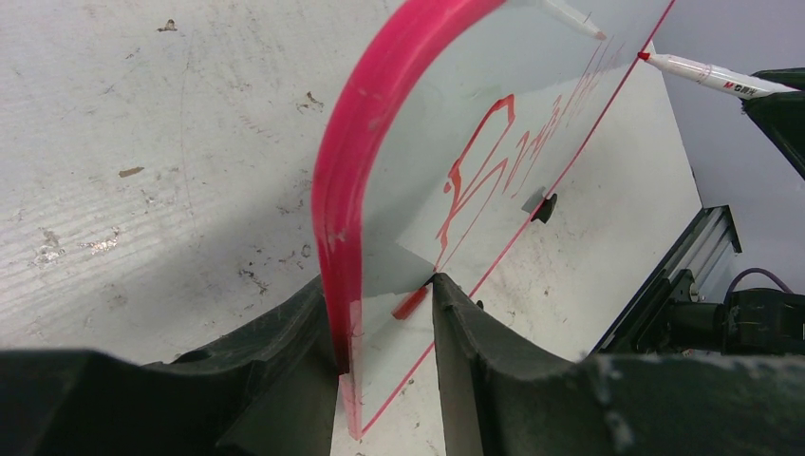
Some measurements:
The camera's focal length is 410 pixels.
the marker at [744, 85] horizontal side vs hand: right
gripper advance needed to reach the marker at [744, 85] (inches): 3.8
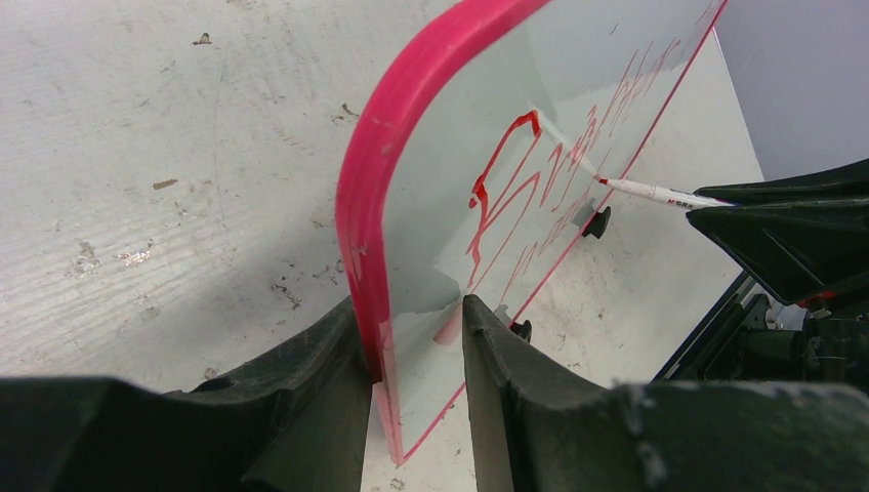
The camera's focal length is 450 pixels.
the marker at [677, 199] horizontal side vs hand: right
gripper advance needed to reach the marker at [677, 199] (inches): 4.5
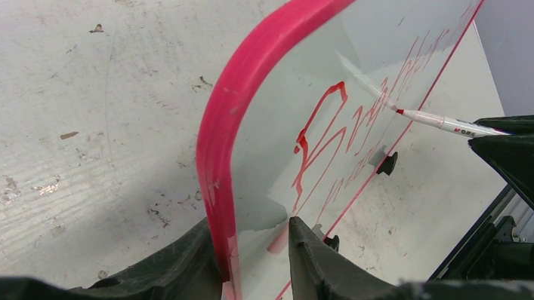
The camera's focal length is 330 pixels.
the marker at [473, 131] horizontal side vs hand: right
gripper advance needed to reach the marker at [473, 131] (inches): 3.7
